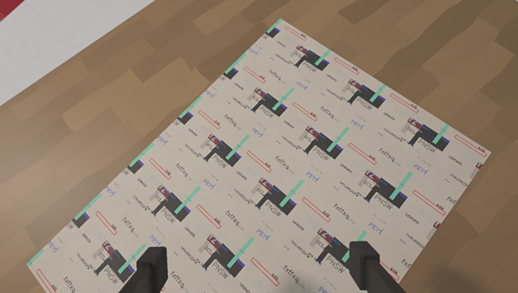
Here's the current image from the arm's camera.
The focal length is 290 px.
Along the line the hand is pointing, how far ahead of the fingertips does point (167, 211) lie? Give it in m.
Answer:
Approx. 0.072 m.
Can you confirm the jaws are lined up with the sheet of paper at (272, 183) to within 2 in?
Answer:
Yes.
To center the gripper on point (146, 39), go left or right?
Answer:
Left.
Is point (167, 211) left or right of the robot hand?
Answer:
Left.
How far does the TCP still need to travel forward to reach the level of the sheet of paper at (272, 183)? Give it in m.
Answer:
Approx. 0.073 m.
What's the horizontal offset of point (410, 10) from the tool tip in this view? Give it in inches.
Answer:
5.6 in right.
